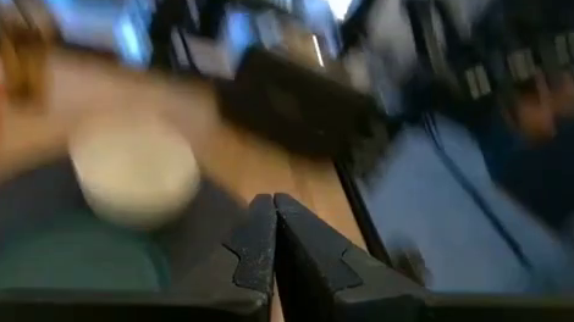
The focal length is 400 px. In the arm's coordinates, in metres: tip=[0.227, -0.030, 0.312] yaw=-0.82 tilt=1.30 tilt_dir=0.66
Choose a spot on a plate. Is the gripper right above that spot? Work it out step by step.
Plate: at (59, 270)
Spot straight below the gripper: below the image
Gap right in the image ≈ -0.100 m
Gap up in the image ≈ 0.174 m
Image right, in the arm's axes = (cos(yaw), sin(yaw)) = (cos(-0.82), sin(-0.82)) = (0.682, -0.731)
Image up, in the arm's axes = (-sin(yaw), cos(yaw)) = (0.731, 0.682)
Move = gap right · image right + gap up · image up = -0.100 · (0.682, -0.731) + 0.174 · (0.731, 0.682) = (0.059, 0.192) m
Goal = tip + move = (0.227, -0.030) + (0.059, 0.192) = (0.286, 0.162) m
Distance to move = √(0.059² + 0.192²) = 0.201 m
Lined up (within 0.02 m)? 0.201 ≥ 0.02, so no
